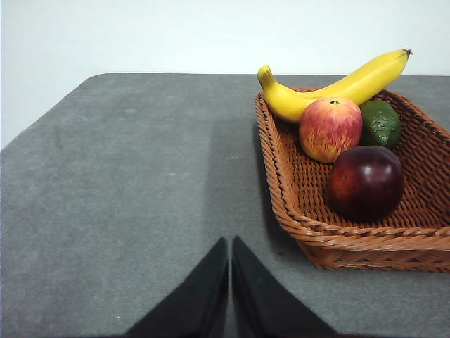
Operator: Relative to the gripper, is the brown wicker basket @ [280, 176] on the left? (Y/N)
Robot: N
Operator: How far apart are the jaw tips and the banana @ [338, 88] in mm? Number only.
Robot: 338
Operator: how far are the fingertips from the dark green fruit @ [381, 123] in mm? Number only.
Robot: 306
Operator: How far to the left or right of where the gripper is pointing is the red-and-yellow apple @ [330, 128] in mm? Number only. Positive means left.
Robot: -106
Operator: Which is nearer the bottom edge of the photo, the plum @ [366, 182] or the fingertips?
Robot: the fingertips
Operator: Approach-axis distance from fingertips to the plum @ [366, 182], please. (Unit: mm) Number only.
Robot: 142
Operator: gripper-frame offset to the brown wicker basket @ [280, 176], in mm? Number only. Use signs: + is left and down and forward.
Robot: (-40, 25, 136)
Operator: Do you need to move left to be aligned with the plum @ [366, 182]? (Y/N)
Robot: N
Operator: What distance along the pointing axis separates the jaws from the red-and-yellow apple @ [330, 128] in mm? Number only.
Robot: 229
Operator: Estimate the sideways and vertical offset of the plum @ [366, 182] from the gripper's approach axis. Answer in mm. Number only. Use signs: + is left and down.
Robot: (-113, 33)
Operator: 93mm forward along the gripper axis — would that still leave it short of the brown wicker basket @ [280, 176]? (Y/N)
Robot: Y
